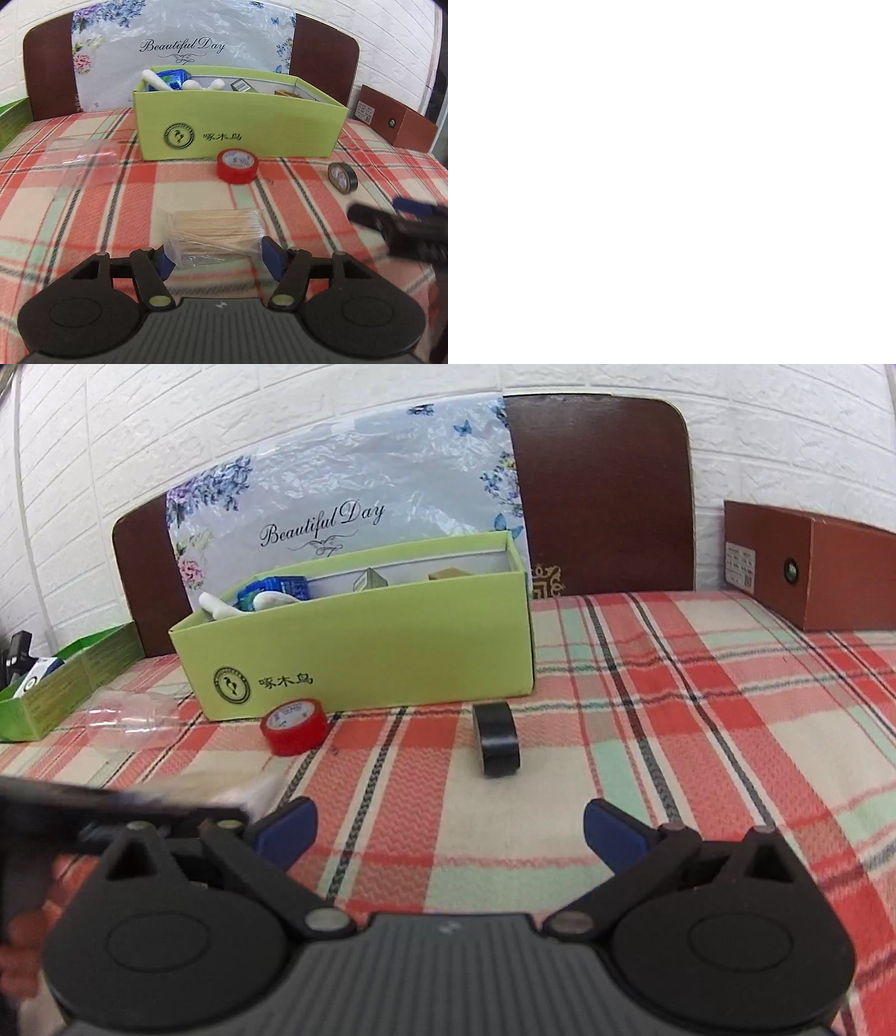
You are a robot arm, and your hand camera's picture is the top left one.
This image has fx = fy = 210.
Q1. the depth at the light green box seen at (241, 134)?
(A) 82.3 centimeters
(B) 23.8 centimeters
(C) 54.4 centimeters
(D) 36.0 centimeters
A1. B

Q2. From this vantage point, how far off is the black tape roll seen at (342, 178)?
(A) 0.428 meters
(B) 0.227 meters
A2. B

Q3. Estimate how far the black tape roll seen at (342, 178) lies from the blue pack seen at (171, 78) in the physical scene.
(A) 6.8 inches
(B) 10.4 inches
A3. B

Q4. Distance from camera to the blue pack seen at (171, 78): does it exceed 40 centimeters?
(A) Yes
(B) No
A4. B

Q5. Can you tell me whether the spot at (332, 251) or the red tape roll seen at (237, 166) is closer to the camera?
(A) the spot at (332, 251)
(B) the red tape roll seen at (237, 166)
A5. A

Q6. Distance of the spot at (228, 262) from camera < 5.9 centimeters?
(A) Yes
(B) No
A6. B

